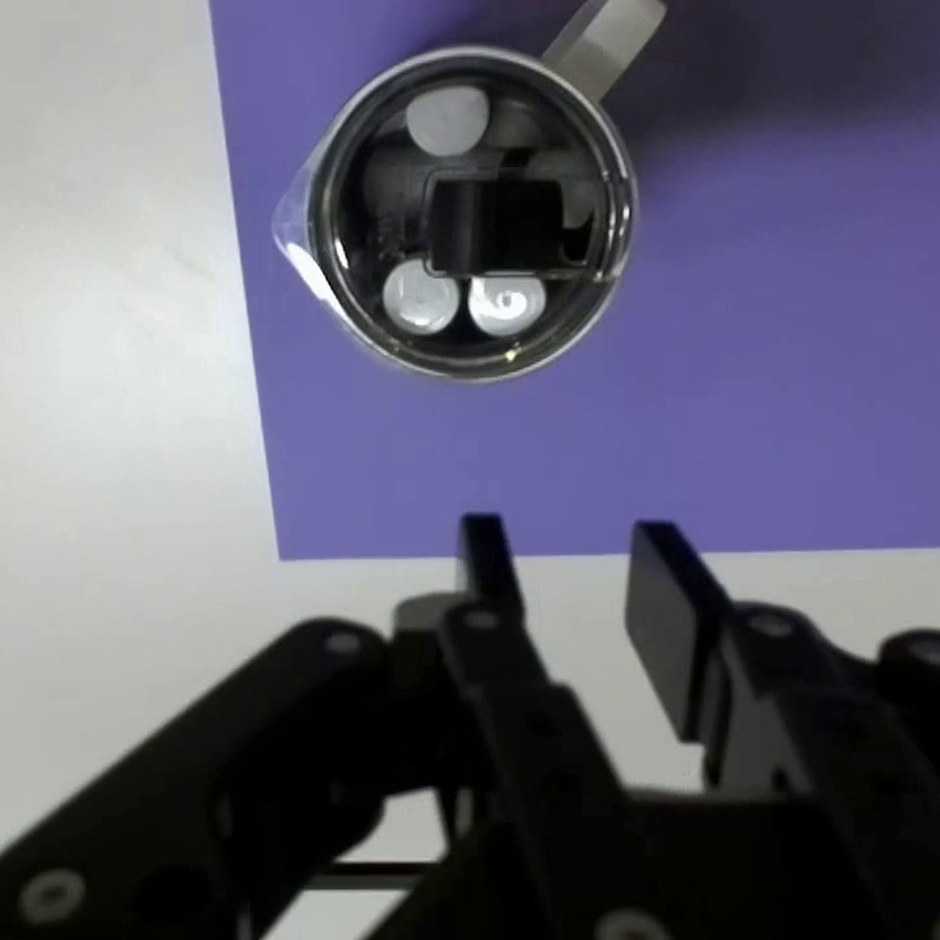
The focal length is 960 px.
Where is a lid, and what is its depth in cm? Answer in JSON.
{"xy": [490, 226], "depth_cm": 24.8}
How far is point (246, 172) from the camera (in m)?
0.34
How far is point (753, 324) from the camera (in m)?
0.35
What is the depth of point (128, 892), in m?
0.08
